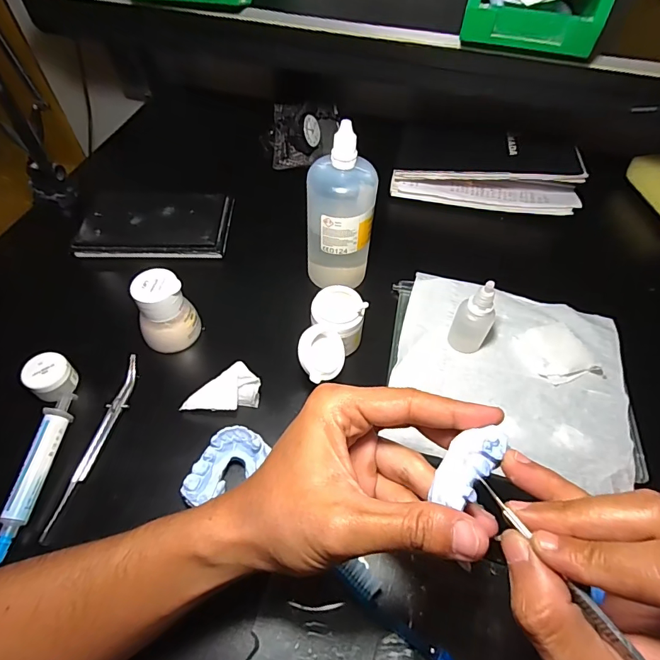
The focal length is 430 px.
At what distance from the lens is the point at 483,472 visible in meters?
0.198

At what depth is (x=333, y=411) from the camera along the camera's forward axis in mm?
220

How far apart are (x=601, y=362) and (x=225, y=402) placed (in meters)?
0.323

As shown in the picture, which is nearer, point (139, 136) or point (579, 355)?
point (579, 355)

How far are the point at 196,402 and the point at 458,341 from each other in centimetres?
22.9

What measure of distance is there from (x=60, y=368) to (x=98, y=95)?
21.33 inches

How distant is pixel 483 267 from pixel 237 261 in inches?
15.37

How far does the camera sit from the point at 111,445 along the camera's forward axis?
1.077 feet

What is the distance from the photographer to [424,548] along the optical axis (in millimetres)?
178

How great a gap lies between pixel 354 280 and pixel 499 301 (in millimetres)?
142

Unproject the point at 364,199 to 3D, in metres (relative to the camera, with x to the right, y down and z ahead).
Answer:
(0.029, -0.108, 0.356)

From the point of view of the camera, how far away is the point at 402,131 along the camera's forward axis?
554mm

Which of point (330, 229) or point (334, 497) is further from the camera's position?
point (330, 229)

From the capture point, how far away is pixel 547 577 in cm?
16.7

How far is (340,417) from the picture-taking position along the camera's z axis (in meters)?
0.219

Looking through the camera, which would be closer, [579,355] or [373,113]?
[579,355]

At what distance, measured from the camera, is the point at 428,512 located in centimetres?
18.1

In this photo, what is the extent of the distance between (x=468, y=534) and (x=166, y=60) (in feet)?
2.334

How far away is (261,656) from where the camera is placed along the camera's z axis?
25.3 centimetres

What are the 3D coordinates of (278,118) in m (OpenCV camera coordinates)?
(-0.067, -0.278, 0.563)

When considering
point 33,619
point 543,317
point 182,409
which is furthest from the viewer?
point 543,317

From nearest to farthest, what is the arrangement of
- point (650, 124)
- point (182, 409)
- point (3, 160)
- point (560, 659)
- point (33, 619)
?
point (560, 659)
point (33, 619)
point (182, 409)
point (650, 124)
point (3, 160)

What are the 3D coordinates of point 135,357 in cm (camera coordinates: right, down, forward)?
(-16.4, 2.3, 36.2)
